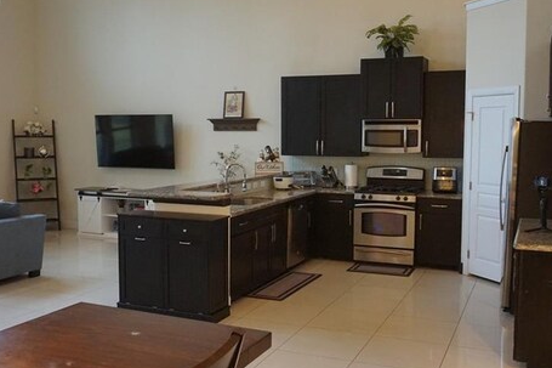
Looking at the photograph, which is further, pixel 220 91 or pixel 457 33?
pixel 220 91

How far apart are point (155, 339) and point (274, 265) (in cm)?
409

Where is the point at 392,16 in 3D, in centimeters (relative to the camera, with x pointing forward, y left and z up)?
(747, -153, 219)

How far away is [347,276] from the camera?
661cm

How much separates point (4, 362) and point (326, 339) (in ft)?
9.79

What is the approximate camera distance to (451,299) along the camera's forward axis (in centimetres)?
563

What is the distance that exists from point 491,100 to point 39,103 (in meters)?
7.70

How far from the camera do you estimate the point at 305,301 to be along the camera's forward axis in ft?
18.3

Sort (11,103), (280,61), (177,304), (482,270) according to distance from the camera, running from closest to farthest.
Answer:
(177,304)
(482,270)
(280,61)
(11,103)

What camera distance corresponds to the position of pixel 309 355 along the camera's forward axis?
4230mm

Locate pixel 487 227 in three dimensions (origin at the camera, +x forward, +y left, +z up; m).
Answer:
(6.21, -2.29, -0.47)

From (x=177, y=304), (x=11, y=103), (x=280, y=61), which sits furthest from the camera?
(x=11, y=103)

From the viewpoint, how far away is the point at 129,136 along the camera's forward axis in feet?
30.5

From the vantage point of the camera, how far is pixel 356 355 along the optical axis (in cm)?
423

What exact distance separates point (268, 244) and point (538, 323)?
2.86 metres

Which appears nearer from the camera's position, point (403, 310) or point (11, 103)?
point (403, 310)

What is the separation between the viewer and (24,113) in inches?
395

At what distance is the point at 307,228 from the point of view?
719cm

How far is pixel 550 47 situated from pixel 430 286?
2.65m

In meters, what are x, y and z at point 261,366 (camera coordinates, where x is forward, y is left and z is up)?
(4.03, 0.10, -1.27)

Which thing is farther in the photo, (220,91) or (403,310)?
(220,91)

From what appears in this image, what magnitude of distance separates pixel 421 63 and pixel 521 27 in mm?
1332

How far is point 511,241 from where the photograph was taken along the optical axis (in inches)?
207
